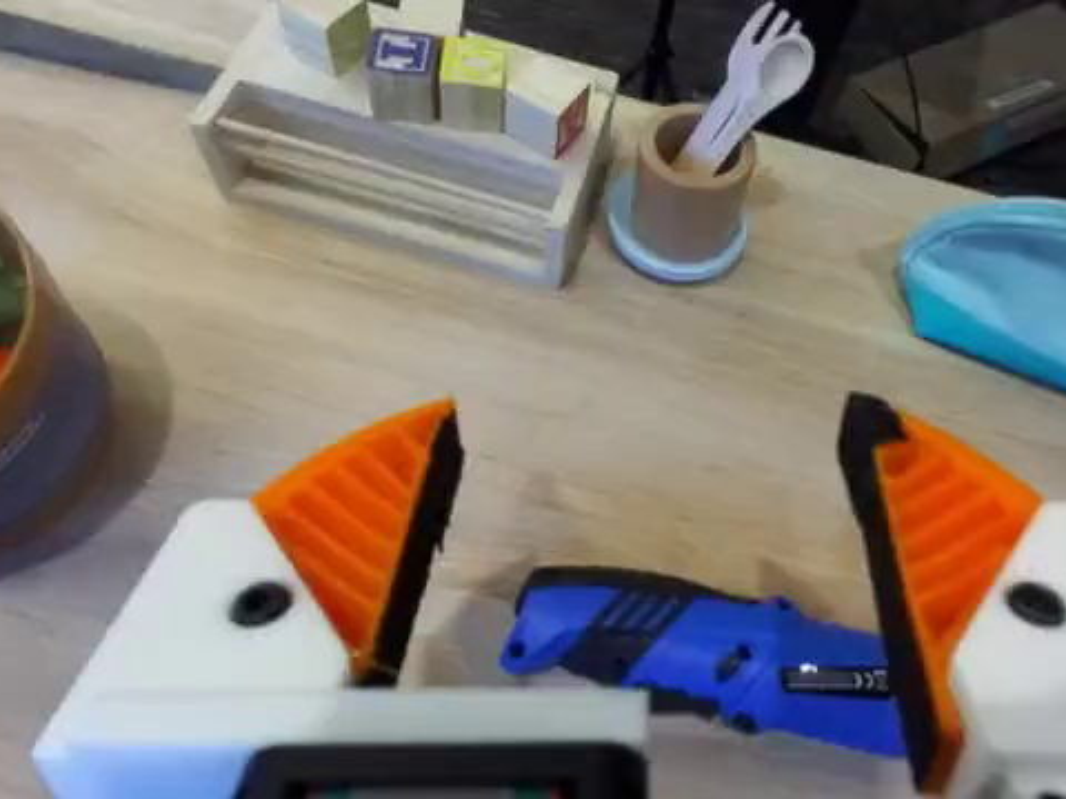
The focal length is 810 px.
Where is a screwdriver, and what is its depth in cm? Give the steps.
Location: (689, 646)
Edge pixels: (700, 714), (725, 593)
Size in pixels = sqrt((725 - 700)^2 + (714 - 593)^2) = 124 px
Actual size ≈ 4.8 cm
Depth = focal length * actual size / size in pixels = 810 * 4.8 / 124 = 31.4 cm
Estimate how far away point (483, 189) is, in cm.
41.2
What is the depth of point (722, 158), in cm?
40.2
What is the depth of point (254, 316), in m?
0.39
